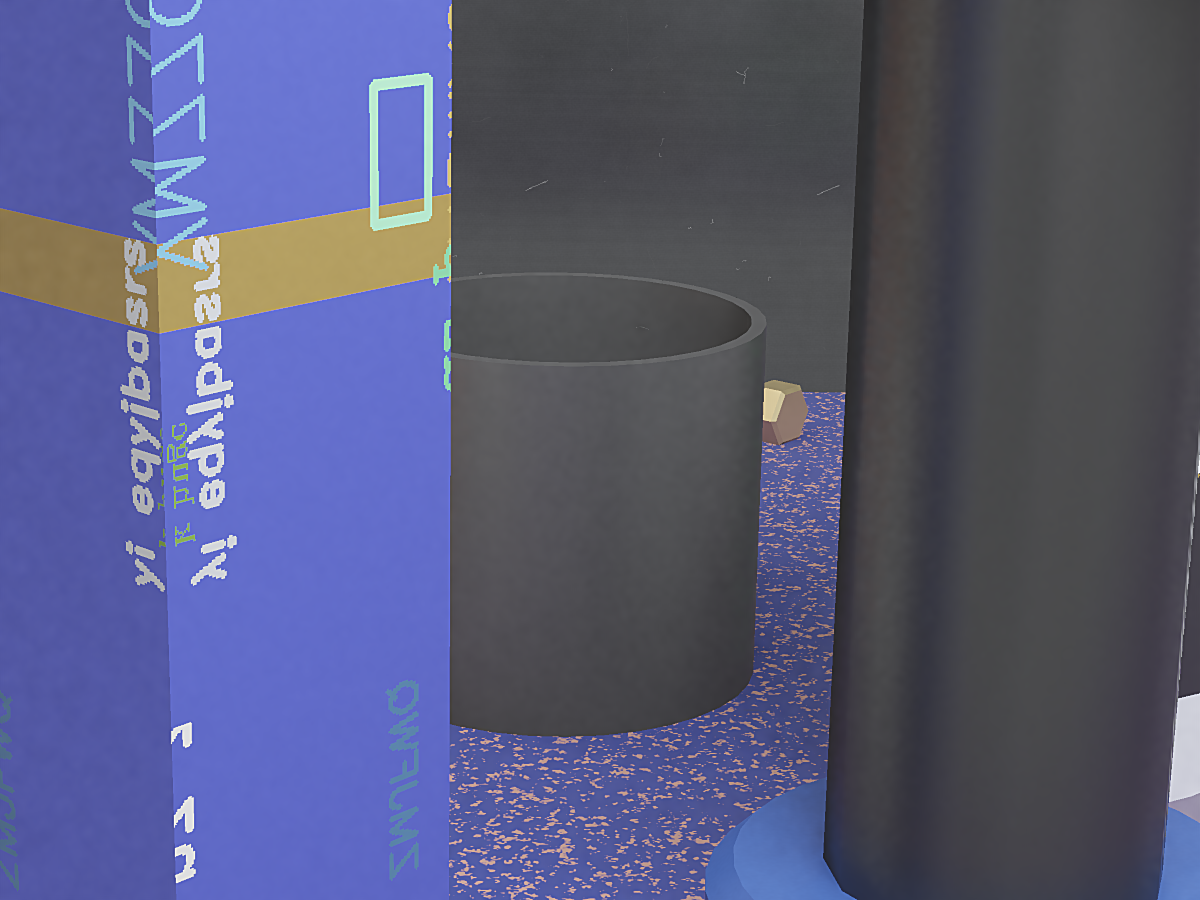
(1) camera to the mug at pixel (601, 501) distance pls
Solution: 19.2 inches
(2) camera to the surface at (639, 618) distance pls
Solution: 19.6 inches
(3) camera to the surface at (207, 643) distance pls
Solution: 10.3 inches
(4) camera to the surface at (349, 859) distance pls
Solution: 11.1 inches
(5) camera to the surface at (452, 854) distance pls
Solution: 17.6 inches
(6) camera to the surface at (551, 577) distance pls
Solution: 19.3 inches
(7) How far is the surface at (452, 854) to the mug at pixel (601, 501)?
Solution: 3.1 inches
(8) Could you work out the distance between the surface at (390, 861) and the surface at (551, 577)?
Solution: 8.0 inches
